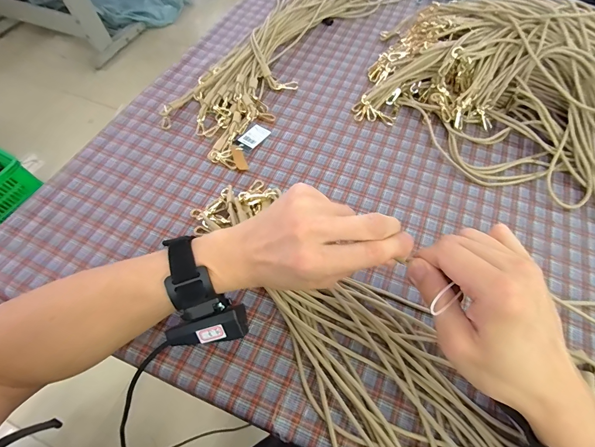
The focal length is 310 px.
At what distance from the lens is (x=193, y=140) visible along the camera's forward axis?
46.6cm

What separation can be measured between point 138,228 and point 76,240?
73 mm

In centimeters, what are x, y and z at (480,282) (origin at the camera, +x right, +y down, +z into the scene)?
(11.7, 3.8, 19.5)

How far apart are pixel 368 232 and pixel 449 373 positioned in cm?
18.2

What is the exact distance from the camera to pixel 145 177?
436mm

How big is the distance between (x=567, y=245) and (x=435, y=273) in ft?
0.835

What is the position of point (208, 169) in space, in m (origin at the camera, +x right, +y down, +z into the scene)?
(-0.121, -0.075, 0.440)

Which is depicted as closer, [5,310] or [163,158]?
[5,310]

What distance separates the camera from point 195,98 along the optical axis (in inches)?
19.85

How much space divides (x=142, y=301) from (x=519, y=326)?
0.283 meters

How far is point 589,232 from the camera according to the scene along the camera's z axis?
1.193 feet

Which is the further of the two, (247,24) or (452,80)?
(247,24)

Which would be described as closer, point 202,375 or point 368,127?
point 202,375

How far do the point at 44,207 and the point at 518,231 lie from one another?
1.940 ft

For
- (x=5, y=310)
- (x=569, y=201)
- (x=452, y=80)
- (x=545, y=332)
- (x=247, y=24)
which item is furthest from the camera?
(x=247, y=24)

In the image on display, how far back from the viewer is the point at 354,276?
0.354 metres

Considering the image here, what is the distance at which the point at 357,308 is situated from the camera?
0.315 metres

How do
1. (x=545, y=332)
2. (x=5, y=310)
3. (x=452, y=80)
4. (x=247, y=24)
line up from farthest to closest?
(x=247, y=24), (x=452, y=80), (x=5, y=310), (x=545, y=332)

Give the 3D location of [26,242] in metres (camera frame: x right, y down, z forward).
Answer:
(-0.320, 0.023, 0.388)

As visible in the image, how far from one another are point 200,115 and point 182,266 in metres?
0.291

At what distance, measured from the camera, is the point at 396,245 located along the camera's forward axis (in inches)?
9.09

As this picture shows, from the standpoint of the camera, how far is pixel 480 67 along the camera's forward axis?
0.434 m

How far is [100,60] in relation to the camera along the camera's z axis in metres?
1.972
